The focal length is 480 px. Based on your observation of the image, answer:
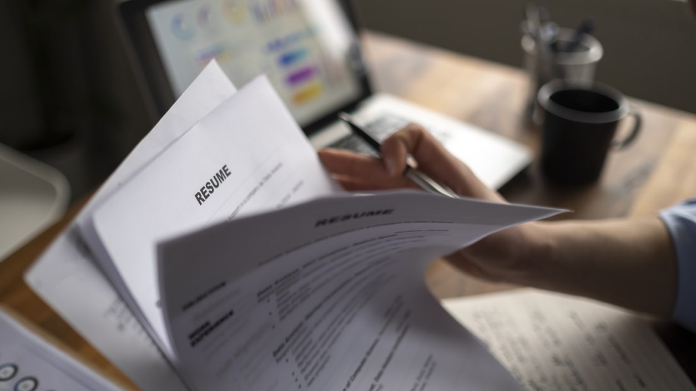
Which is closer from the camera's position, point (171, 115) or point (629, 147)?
point (171, 115)

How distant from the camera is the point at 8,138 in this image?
1.58 m

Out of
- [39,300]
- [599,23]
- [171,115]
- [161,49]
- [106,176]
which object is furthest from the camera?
[106,176]

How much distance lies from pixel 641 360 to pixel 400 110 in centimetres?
54

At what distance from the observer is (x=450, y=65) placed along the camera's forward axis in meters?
1.01

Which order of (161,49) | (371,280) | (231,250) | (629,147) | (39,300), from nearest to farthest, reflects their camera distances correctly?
(231,250), (371,280), (39,300), (161,49), (629,147)

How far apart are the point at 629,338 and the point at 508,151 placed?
1.10ft

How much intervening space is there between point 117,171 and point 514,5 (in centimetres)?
163

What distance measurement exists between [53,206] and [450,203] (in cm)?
91

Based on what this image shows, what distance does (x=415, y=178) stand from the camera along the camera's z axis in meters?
0.44

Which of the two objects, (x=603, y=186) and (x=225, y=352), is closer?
(x=225, y=352)

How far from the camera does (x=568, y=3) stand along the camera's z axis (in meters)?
1.50

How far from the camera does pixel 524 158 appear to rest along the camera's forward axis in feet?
2.24

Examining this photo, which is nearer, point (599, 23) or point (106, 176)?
point (599, 23)

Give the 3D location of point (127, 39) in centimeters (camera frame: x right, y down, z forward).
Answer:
(-27, -19, 59)

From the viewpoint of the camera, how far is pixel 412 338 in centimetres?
37

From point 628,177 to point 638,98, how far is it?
1018 mm

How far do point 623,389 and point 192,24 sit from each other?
638mm

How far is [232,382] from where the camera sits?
27 centimetres

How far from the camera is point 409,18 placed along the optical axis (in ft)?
6.23

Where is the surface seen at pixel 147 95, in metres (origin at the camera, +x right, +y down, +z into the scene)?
(-0.26, -0.13, 0.62)

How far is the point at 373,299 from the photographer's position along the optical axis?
36 cm

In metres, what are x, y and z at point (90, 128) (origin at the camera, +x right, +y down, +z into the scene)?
(-0.91, -0.24, 1.68)
